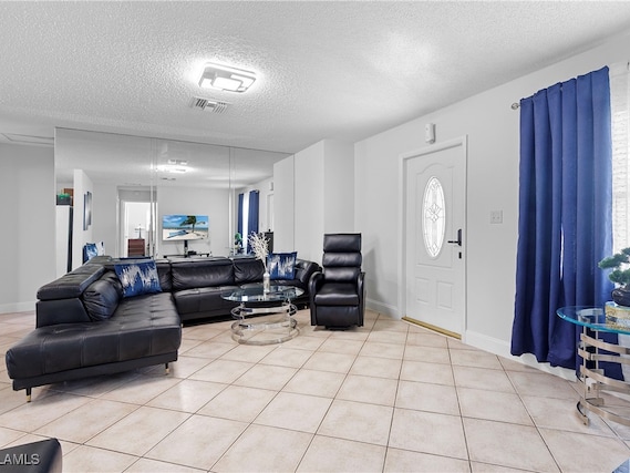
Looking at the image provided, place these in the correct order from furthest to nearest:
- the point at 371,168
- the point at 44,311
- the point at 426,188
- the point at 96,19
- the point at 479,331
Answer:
the point at 371,168, the point at 426,188, the point at 479,331, the point at 44,311, the point at 96,19

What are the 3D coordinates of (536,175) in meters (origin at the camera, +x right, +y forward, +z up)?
(1.77, 2.69, 0.49)

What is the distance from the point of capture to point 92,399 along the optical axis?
2352 millimetres

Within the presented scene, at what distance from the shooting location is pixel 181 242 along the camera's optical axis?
509 cm

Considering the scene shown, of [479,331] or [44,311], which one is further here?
[479,331]

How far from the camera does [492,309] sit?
10.4ft

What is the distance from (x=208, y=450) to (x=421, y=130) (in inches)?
147

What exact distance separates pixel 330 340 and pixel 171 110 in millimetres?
3021

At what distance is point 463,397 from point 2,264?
6030mm

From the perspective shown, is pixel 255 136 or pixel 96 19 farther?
pixel 255 136

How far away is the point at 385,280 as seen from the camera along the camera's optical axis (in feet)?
15.2

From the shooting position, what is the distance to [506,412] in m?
2.13

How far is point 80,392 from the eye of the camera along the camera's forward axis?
8.05 ft

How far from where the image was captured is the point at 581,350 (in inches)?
83.6

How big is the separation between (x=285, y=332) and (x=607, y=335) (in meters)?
2.82

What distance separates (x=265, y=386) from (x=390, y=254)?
2625 mm

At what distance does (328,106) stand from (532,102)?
74.0 inches

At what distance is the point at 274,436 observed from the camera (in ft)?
6.21

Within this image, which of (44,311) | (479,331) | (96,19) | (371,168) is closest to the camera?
(96,19)

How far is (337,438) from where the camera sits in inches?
74.0

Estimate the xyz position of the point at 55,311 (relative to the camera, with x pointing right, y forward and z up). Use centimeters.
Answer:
(-202, 266, -59)

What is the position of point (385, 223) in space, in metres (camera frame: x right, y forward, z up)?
(0.97, 4.63, 0.18)
